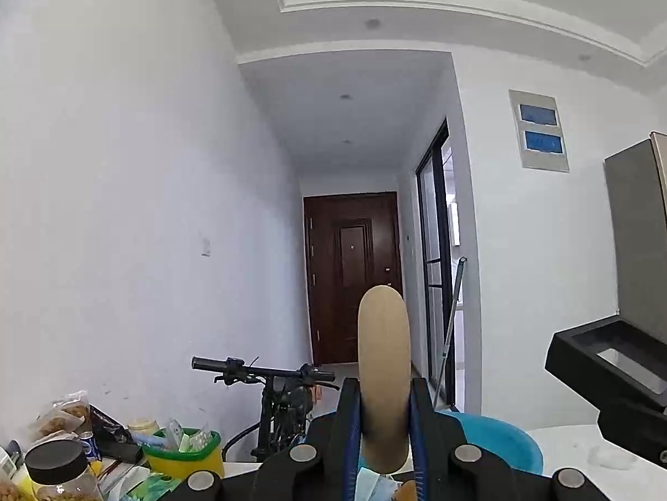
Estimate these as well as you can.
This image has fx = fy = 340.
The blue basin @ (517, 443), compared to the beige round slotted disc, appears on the right side in the image.
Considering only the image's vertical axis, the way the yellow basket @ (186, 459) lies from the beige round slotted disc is down.
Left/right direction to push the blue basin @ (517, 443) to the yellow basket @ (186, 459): left.
